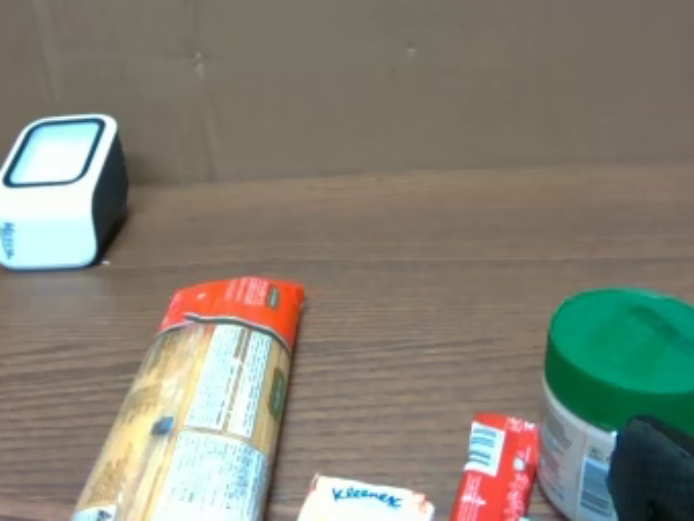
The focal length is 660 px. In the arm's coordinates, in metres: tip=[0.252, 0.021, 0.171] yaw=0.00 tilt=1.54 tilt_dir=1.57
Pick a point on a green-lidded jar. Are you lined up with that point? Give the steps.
Green-lidded jar: pixel (637, 352)
Spot straight below the gripper: below the picture
Error right in the picture ≈ 0.119 m
Error up in the picture ≈ 0.131 m
Picture right, in the arm's axes = (cos(yaw), sin(yaw)) = (cos(0.00), sin(0.00)) = (1.000, 0.000)
Picture up, in the arm's axes = (-sin(yaw), cos(yaw)) = (0.000, 1.000)
Move = error right × picture right + error up × picture up = 0.119 × (1.000, 0.000) + 0.131 × (0.000, 1.000) = (0.119, 0.131) m
Goal = tip + move = (0.252, 0.021) + (0.119, 0.131) = (0.371, 0.152) m
Distance to move = √(0.119² + 0.131²) = 0.177 m
Lined up (within 0.02 m)? 0.177 ≥ 0.02, so no
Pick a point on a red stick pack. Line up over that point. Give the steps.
Red stick pack: pixel (492, 503)
Spot straight below the gripper: below the picture
Error right in the picture ≈ 0.065 m
Error up in the picture ≈ 0.127 m
Picture right, in the arm's axes = (cos(yaw), sin(yaw)) = (cos(0.00), sin(0.00)) = (1.000, 0.000)
Picture up, in the arm's axes = (-sin(yaw), cos(yaw)) = (0.000, 1.000)
Move = error right × picture right + error up × picture up = 0.065 × (1.000, 0.000) + 0.127 × (0.000, 1.000) = (0.065, 0.127) m
Goal = tip + move = (0.252, 0.021) + (0.065, 0.127) = (0.317, 0.148) m
Distance to move = √(0.065² + 0.127²) = 0.143 m
Lined up before the move (within 0.02 m)? 0.143 ≥ 0.02, so no
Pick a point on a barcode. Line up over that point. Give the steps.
Barcode: pixel (488, 438)
Spot straight below the gripper: below the picture
Error right in the picture ≈ 0.072 m
Error up in the picture ≈ 0.162 m
Picture right, in the arm's axes = (cos(yaw), sin(yaw)) = (cos(0.00), sin(0.00)) = (1.000, 0.000)
Picture up, in the arm's axes = (-sin(yaw), cos(yaw)) = (0.000, 1.000)
Move = error right × picture right + error up × picture up = 0.072 × (1.000, 0.000) + 0.162 × (0.000, 1.000) = (0.072, 0.162) m
Goal = tip + move = (0.252, 0.021) + (0.072, 0.162) = (0.324, 0.183) m
Distance to move = √(0.072² + 0.162²) = 0.177 m
Lined up before the move (within 0.02 m)? 0.177 ≥ 0.02, so no
